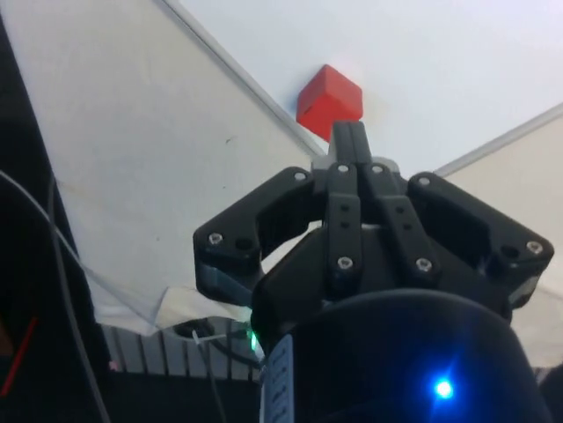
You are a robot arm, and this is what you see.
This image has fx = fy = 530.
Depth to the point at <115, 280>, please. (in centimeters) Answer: Around 84.4 cm.
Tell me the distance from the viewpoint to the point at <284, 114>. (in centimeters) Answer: It's about 60.1 cm away.
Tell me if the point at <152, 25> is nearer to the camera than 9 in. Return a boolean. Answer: False
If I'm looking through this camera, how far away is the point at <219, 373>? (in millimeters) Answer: Roughly 1035 mm from the viewpoint.
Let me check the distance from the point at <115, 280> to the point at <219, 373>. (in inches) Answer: It's about 12.2 in.
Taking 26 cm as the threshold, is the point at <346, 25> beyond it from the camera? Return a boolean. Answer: True
